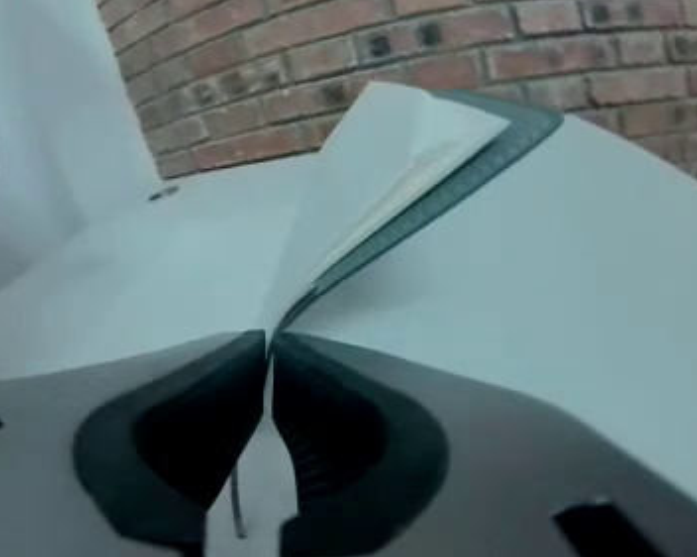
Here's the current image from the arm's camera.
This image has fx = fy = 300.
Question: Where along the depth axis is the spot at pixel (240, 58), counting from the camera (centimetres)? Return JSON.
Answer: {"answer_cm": 38.3}

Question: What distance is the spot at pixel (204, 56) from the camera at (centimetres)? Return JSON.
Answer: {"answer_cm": 37.8}

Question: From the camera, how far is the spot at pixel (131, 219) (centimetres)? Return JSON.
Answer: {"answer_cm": 38.7}

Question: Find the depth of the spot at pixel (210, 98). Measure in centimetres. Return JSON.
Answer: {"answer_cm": 42.9}

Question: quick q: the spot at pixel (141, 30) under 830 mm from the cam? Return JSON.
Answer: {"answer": true}

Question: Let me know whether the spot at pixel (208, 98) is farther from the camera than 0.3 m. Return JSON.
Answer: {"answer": true}

